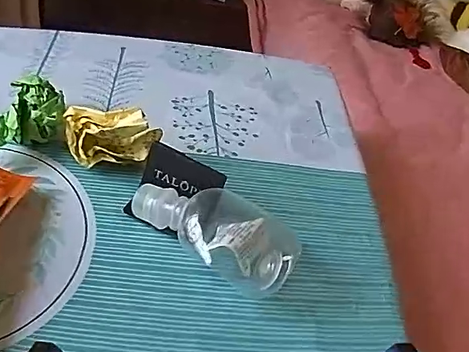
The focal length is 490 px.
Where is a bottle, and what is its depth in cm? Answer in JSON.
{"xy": [218, 226], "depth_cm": 35.9}
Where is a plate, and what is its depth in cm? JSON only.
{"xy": [39, 252], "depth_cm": 35.5}
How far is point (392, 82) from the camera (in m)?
0.972
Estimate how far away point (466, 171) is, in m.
0.790
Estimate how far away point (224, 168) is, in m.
0.462
